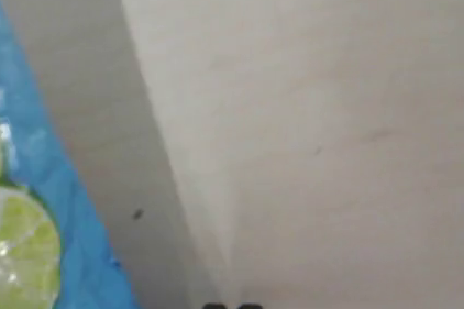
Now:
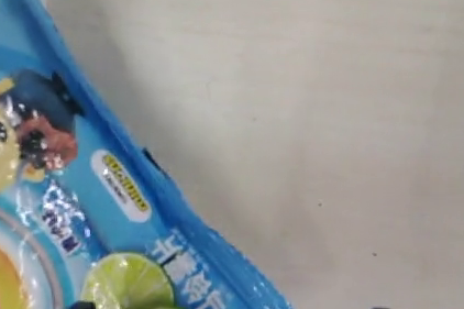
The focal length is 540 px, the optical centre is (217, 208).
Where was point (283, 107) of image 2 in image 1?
out of view
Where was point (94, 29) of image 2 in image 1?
out of view
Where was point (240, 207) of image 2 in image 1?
out of view
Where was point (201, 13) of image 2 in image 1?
out of view
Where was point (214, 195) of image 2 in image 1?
out of view
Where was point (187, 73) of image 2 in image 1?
out of view
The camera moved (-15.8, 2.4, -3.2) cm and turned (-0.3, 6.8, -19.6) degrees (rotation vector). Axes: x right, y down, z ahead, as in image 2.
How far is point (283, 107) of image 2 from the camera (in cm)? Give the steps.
Match in image 1: out of view, so can't triangulate
Depth by eye ~ 16.8 cm
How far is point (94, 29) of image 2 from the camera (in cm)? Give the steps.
Match in image 1: out of view, so can't triangulate
Depth by eye ~ 16.6 cm
